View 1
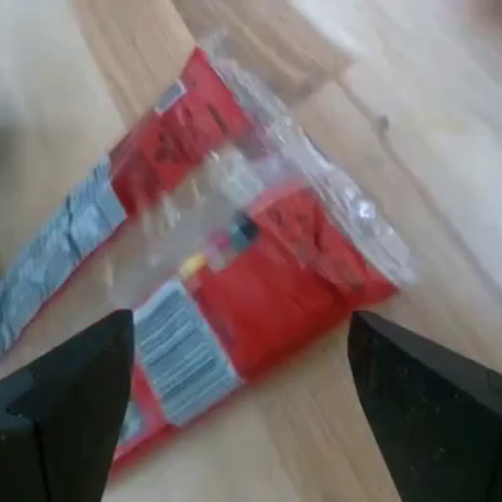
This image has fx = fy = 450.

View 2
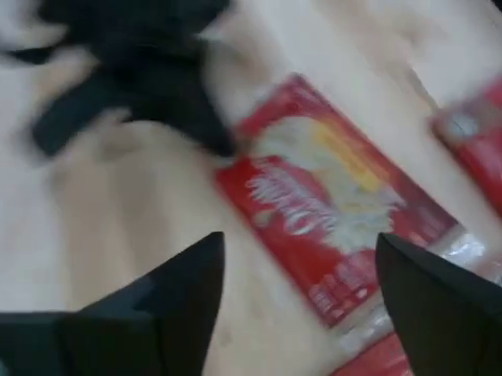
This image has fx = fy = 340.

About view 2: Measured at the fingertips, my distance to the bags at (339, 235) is 111 mm.
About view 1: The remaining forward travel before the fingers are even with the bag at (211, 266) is 42 mm.
